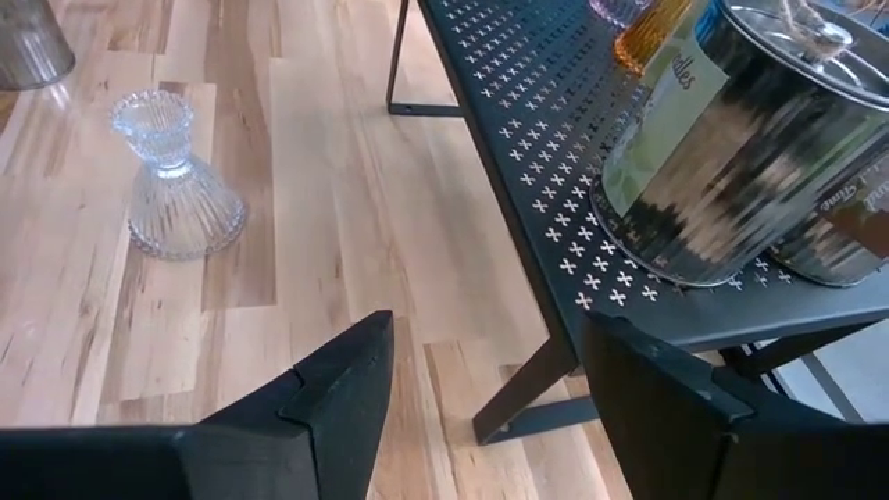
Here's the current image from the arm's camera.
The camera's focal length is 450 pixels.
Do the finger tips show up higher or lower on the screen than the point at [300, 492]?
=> Higher
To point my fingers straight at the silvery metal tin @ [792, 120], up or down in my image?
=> Up
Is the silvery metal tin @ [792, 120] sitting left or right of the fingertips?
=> Right
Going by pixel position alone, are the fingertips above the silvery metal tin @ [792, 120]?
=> No
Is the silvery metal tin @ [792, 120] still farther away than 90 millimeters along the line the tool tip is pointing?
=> No
